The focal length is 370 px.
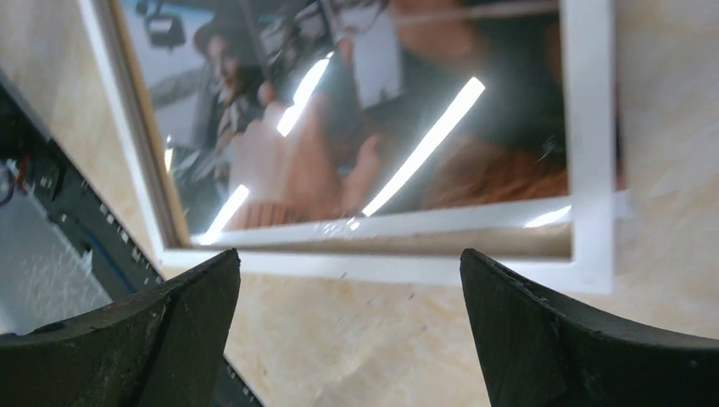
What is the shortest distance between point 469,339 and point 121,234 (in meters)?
0.446

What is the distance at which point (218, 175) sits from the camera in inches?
14.30

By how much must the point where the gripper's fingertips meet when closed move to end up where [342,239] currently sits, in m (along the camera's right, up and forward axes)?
(-0.011, -0.008, 0.165)

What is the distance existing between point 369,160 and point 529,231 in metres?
0.125

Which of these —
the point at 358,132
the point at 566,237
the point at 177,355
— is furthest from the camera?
the point at 358,132

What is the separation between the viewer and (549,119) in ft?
0.727

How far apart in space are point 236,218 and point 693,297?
35.8 centimetres

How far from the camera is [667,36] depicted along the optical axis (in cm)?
18.9

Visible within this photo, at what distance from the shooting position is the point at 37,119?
19.67 inches

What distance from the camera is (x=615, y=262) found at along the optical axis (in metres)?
0.228

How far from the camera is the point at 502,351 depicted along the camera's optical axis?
4.21 inches

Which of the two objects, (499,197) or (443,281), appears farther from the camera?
(443,281)

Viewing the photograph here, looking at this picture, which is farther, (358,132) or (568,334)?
(358,132)

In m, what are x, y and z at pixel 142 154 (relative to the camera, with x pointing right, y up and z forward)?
(-0.247, 0.058, 0.414)

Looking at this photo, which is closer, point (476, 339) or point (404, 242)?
point (476, 339)

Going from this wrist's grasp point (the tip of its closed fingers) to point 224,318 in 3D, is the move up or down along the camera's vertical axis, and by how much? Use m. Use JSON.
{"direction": "down", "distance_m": 0.019}

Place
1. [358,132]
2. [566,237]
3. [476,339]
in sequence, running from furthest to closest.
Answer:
1. [358,132]
2. [566,237]
3. [476,339]

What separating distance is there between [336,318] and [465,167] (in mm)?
186

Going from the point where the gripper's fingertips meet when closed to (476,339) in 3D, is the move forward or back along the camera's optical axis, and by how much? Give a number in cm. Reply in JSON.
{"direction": "back", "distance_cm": 1.9}

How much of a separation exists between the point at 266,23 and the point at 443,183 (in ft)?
0.628

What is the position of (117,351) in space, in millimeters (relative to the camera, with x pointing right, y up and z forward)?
(-48, -29, 71)

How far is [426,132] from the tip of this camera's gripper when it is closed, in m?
0.140

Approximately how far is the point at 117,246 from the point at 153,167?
0.153 meters

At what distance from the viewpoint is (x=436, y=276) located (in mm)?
287

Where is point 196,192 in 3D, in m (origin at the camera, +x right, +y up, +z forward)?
(-0.173, 0.015, 0.386)

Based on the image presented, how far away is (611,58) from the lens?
20.1cm

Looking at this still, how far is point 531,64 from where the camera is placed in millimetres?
218
